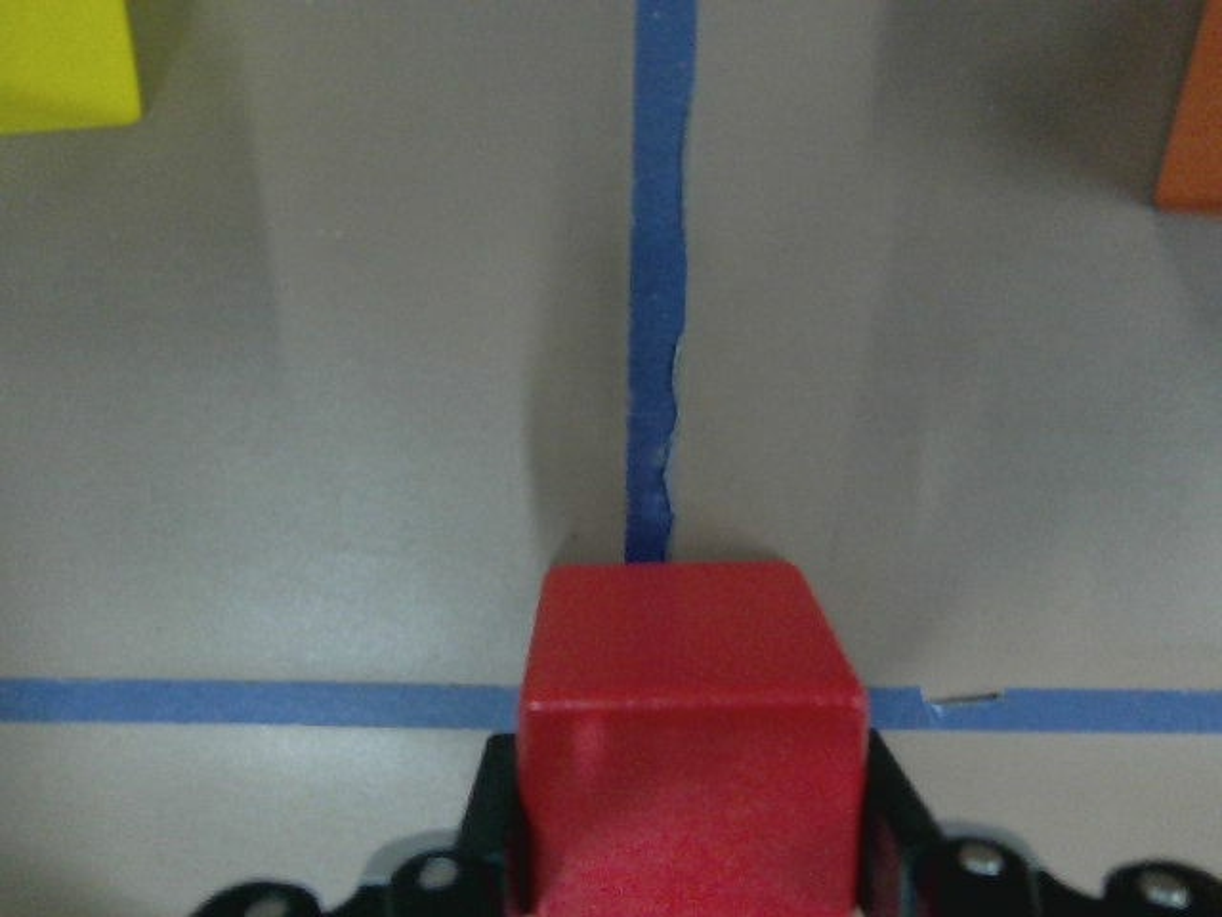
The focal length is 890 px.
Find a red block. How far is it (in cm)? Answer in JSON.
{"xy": [694, 726], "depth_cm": 11.9}
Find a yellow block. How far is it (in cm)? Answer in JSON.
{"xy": [65, 48], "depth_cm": 12.4}
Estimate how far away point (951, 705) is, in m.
0.176
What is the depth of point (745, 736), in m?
0.120
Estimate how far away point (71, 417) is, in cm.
16.1
